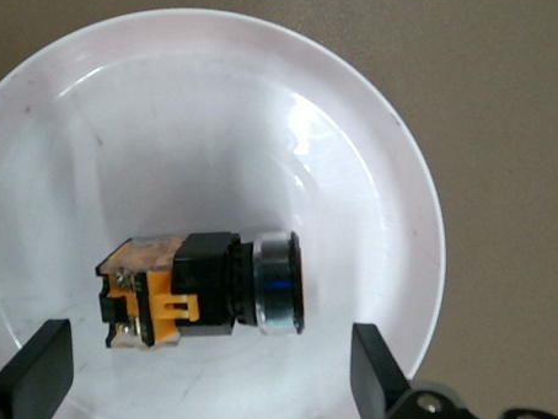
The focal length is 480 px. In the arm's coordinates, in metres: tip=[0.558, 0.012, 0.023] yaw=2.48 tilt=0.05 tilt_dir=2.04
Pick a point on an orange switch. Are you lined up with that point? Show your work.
Orange switch: pixel (202, 289)
Where the gripper would land: (216, 334)
Error right in the image ≈ -0.003 m
Error up in the image ≈ 0.020 m
Image right, in the arm's axes = (cos(yaw), sin(yaw)) = (cos(2.48), sin(2.48)) = (-0.789, 0.614)
Image up, in the arm's axes = (-sin(yaw), cos(yaw)) = (-0.614, -0.789)
Move = error right × image right + error up × image up = -0.003 × (-0.789, 0.614) + 0.020 × (-0.614, -0.789) = (-0.010, -0.018) m
Goal = tip + move = (0.558, 0.012) + (-0.010, -0.018) = (0.548, -0.006) m
Length of the move = √((-0.010)² + (-0.018)²) = 0.021 m
Lined up (within 0.02 m)? 0.021 ≥ 0.02, so no
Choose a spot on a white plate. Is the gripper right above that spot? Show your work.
White plate: pixel (12, 148)
Where the gripper would land: (216, 334)
Error right in the image ≈ -0.073 m
Error up in the image ≈ 0.063 m
Image right, in the arm's axes = (cos(yaw), sin(yaw)) = (cos(2.48), sin(2.48)) = (-0.789, 0.614)
Image up, in the arm's axes = (-sin(yaw), cos(yaw)) = (-0.614, -0.789)
Move = error right × image right + error up × image up = -0.073 × (-0.789, 0.614) + 0.063 × (-0.614, -0.789) = (0.019, -0.095) m
Goal = tip + move = (0.558, 0.012) + (0.019, -0.095) = (0.577, -0.083) m
Length of the move = √(0.019² + (-0.095)²) = 0.097 m
Lined up (within 0.02 m)? 0.097 ≥ 0.02, so no
